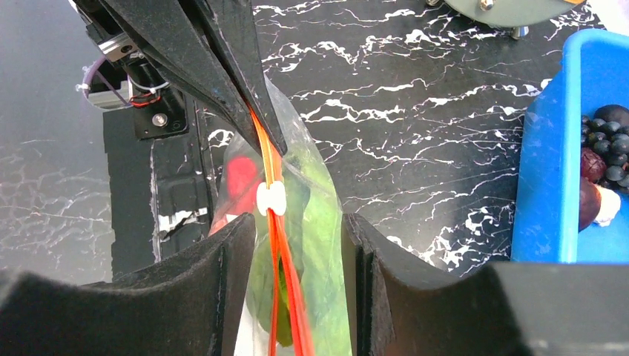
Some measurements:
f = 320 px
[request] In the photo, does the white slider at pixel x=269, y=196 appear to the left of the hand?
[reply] yes
